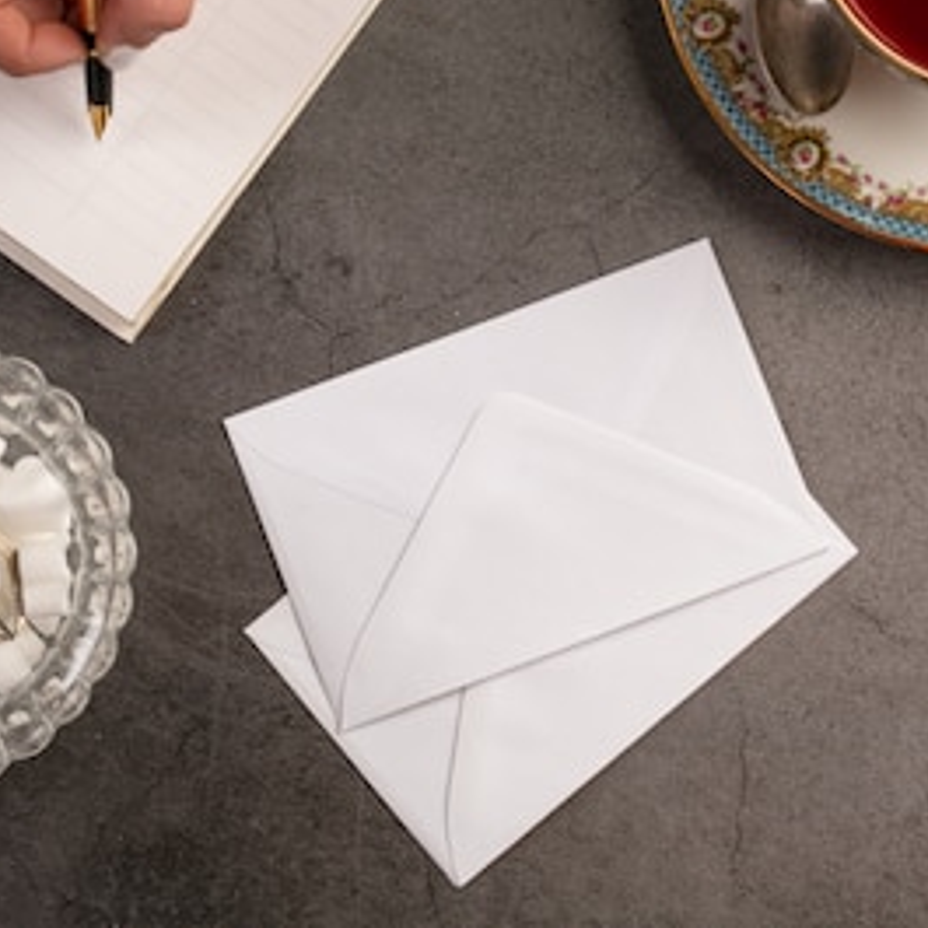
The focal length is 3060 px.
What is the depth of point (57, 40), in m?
0.791
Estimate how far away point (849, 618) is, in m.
0.822
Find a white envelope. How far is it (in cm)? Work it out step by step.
Location: (530, 544)
Edges: (327, 726), (747, 348)
Apparent size = sqrt((747 - 327)^2 + (726 - 348)^2) = 565 px
Real size: about 15.2 cm
Distance = focal length * real size / apparent size = 3060 * 15.2 / 565 = 82.3 cm
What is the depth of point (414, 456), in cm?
82.6
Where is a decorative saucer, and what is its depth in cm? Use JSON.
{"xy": [898, 117], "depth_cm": 79.6}
